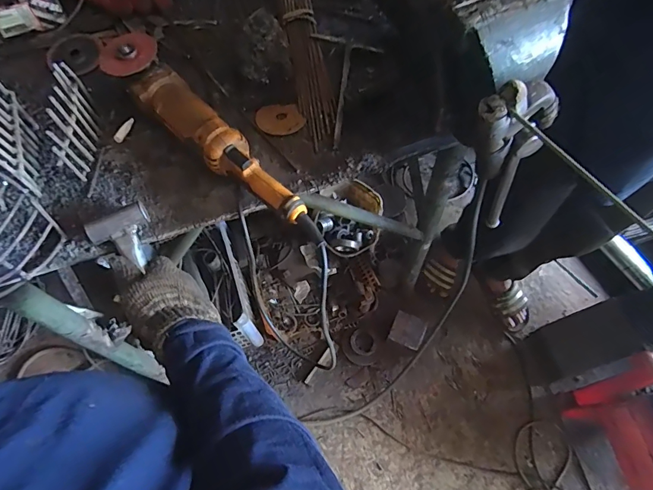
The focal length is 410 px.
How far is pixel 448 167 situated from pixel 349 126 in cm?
23.7

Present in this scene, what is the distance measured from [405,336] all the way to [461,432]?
32.1cm

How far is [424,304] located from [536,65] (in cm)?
99.4

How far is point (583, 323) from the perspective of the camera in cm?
125.1

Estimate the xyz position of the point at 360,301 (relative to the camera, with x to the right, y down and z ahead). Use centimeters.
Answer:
(10.5, 17.6, 127.1)

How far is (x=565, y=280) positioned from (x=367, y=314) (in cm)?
70.2

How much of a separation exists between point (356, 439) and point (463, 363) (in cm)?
40.6

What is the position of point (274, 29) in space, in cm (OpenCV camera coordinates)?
(-7.1, -29.3, 55.8)

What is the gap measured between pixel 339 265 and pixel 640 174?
2.887 ft

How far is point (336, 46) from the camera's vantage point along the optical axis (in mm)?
667

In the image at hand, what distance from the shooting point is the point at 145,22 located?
0.71 metres

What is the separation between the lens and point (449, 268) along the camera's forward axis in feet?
4.47

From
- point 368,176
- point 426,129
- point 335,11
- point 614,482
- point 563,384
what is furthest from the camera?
point 368,176

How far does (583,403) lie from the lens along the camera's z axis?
114.6 centimetres

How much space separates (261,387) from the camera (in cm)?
37.7

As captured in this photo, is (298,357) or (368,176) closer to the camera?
(298,357)

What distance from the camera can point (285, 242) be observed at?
135.3 centimetres

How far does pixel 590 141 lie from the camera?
24.49 inches

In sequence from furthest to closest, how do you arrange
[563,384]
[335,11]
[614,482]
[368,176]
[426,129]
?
1. [368,176]
2. [563,384]
3. [614,482]
4. [335,11]
5. [426,129]

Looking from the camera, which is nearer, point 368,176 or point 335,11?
point 335,11

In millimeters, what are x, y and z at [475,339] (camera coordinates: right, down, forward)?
(480, 304, 1328)

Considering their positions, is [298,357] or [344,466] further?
[298,357]

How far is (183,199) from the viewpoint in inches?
21.95
